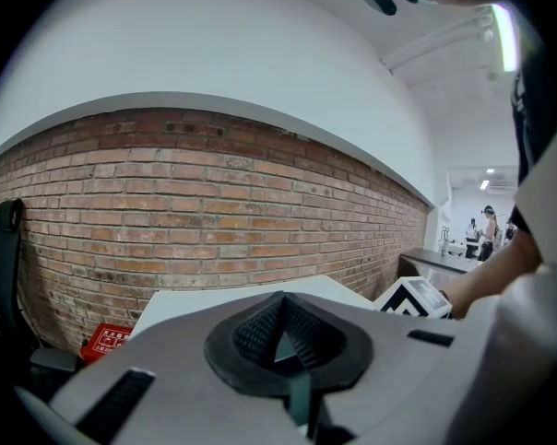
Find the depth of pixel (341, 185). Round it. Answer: Approx. 29in
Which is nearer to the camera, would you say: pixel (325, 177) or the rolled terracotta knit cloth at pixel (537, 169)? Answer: Rolled terracotta knit cloth not found
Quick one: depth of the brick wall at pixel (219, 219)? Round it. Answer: Approx. 20in
